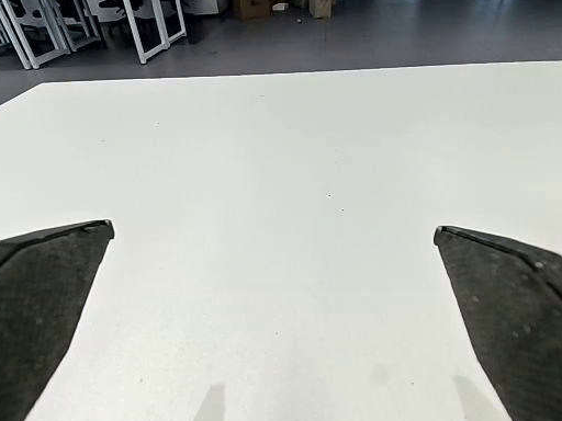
> Pixel (116,378) or pixel (530,201), which one's closer? Return JSON.
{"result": "pixel (116,378)"}
> Given pixel (57,185) and pixel (313,86), return the one farther from the camera. Return JSON.
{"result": "pixel (313,86)"}
> Along the viewing direction, how far away is pixel (300,378) (cm)? Return JSON.
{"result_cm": 13.5}
> From where this photo was taken, how far away is pixel (231,115) (cm)? Return JSON.
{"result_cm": 34.3}
> what is distance of pixel (348,99) to the camera
I need it in cm. Return JSON.
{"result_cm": 35.1}
